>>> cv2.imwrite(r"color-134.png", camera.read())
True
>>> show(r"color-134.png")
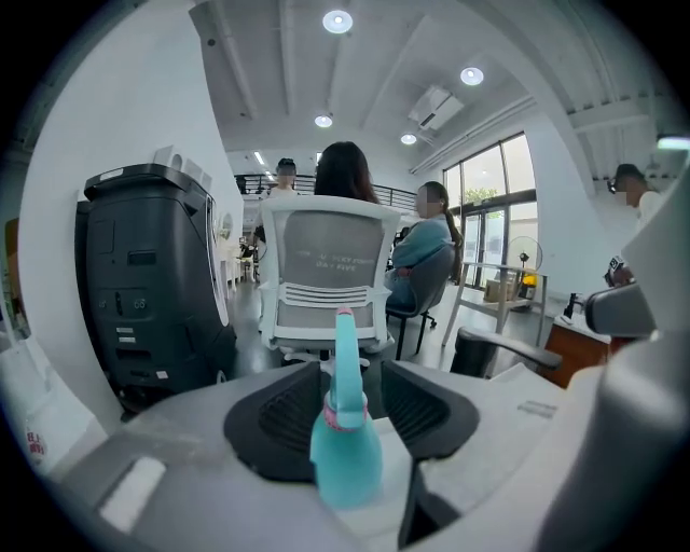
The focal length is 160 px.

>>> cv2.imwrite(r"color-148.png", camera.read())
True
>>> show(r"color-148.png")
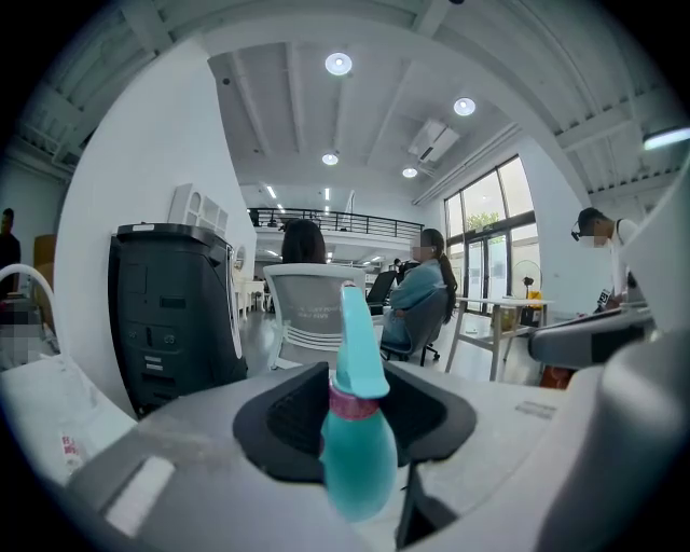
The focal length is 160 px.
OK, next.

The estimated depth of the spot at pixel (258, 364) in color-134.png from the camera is 84 centimeters.
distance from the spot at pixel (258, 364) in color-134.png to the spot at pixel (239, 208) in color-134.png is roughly 382 centimeters
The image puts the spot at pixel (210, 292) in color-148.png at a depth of 61 centimeters.
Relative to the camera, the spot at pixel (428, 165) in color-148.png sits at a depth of 431 centimeters.
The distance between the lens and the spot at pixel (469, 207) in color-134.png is 380 centimeters.
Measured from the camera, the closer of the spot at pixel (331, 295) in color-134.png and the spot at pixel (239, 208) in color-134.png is the spot at pixel (331, 295) in color-134.png.
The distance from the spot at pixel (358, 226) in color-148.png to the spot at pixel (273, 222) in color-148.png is 306 centimeters.
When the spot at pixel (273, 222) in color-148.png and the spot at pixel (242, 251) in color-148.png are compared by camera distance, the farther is the spot at pixel (273, 222) in color-148.png.
